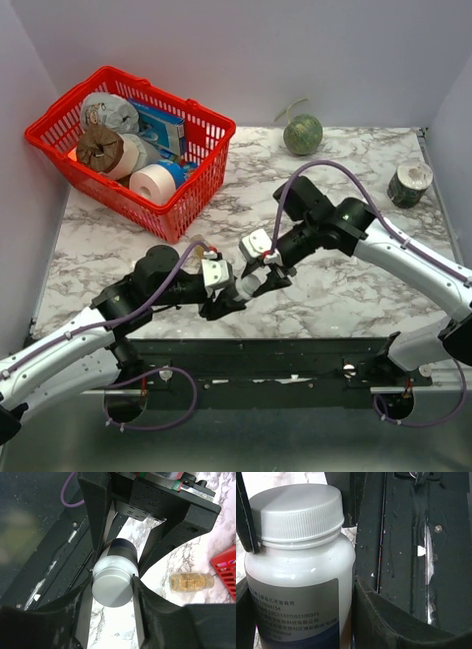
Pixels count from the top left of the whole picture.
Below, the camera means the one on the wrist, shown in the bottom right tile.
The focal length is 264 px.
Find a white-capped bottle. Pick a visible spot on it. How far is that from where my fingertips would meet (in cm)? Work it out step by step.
Where the fingertips would meet: pixel (305, 582), depth ≈ 14.9 cm
White-capped bottle: pixel (300, 586), depth ≈ 9.9 cm
Ahead = object depth - fingertip depth = 9.9 - 14.9 = -5.0 cm
Right of the fingertips ≈ 0.0 cm
Down from the fingertips ≈ -0.5 cm
Distance = sqrt(ahead^2 + right^2 + down^2) = sqrt((-5.0)^2 + 0.0^2 + (-0.5)^2) = 5.0 cm
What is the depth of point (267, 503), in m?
0.10
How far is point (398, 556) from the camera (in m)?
0.36
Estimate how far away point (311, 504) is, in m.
0.10
